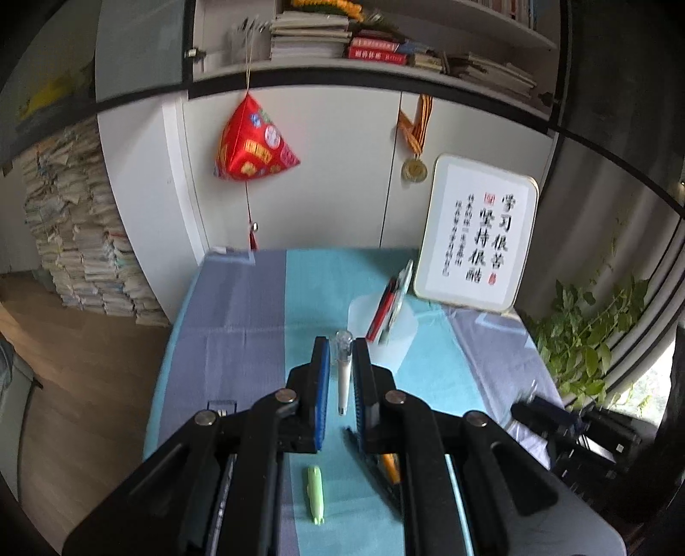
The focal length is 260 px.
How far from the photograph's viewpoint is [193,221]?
641mm

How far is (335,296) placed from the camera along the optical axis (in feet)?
1.391

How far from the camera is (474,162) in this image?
0.350 metres

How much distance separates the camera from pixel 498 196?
357mm

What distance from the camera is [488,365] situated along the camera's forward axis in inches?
13.09

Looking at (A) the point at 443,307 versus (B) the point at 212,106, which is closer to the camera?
(A) the point at 443,307

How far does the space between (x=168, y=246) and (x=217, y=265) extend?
1.067 feet

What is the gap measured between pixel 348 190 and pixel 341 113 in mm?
202

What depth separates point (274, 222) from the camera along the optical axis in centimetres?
69.1

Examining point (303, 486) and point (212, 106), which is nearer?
point (303, 486)

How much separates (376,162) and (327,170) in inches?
4.87

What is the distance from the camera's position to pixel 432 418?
67 mm

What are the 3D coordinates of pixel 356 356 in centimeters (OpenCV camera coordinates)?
(0.5, 3.3, 10.8)

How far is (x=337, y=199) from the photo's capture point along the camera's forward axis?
66.4 centimetres

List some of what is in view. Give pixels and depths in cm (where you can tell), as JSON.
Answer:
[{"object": "green highlighter", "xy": [315, 494], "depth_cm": 19.7}, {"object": "white pen", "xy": [343, 377]}]

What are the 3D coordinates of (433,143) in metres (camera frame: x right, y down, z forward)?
(0.226, -0.343, 0.574)

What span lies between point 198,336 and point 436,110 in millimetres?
684

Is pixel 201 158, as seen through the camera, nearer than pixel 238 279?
No
